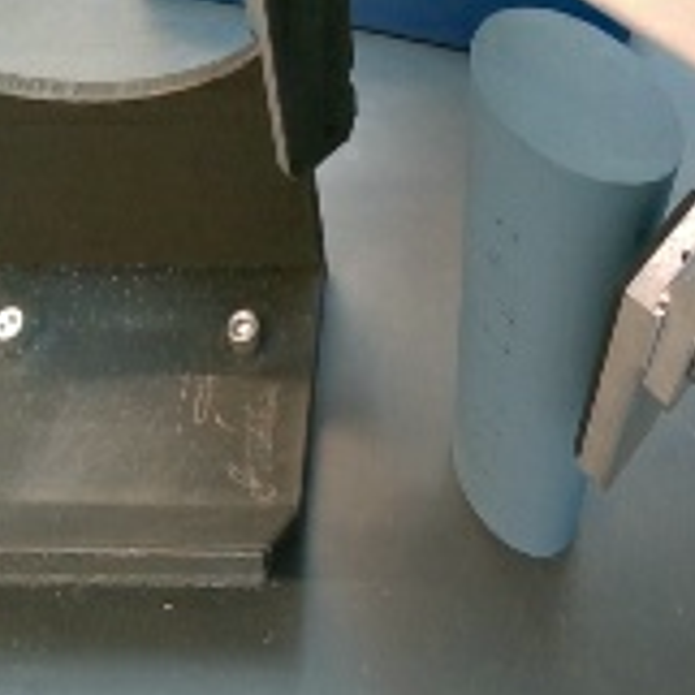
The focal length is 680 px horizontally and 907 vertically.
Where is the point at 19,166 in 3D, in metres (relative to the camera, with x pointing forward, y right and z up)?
(0.217, -0.099, 0.041)

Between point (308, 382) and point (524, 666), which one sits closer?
point (524, 666)

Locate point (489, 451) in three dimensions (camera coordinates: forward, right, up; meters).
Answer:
(0.163, 0.035, -0.019)

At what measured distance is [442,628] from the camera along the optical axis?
0.571 feet

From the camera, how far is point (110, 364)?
0.718 ft

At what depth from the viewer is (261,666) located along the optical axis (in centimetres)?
17.4

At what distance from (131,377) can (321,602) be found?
82 millimetres

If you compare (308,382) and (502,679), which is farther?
(308,382)

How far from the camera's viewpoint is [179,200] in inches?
8.64

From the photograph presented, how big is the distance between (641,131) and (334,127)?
0.236 ft

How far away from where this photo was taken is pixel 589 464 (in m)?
0.131

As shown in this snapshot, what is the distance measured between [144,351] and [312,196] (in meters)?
0.065

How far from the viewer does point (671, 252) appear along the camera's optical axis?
10.8cm

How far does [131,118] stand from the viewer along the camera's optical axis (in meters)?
0.203

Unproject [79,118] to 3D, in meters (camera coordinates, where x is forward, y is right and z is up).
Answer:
(0.204, -0.076, 0.049)

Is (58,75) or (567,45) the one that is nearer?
(567,45)

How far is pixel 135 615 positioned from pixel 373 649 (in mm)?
65

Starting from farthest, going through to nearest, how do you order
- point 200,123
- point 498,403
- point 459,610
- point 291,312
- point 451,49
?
point 451,49, point 291,312, point 200,123, point 459,610, point 498,403

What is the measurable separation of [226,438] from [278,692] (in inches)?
2.29

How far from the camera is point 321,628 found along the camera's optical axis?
0.178 meters

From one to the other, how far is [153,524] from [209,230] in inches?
3.18

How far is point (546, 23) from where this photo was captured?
0.412 feet

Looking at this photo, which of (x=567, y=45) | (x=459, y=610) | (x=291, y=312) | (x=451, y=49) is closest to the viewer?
(x=567, y=45)
